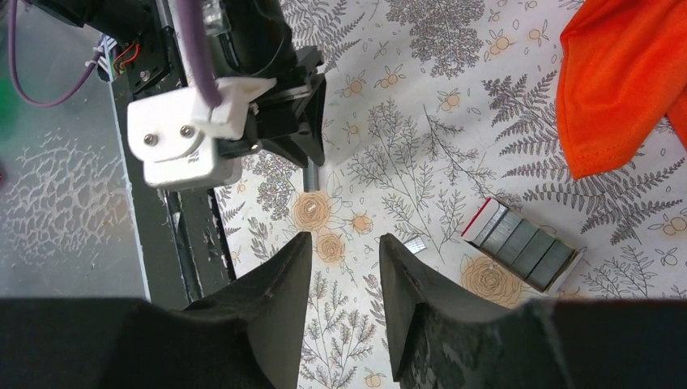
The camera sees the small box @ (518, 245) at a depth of 260 millimeters.
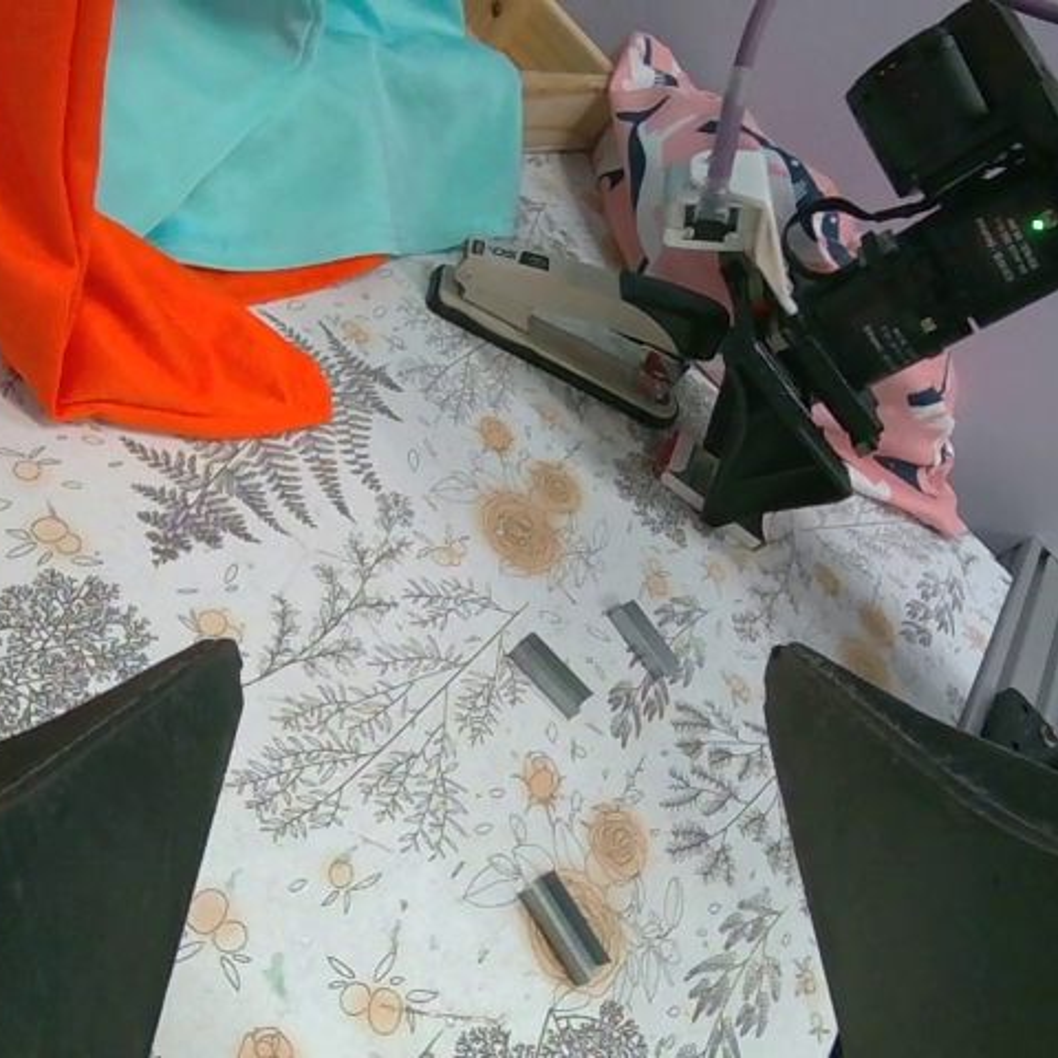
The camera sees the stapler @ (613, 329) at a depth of 495 millimeters.
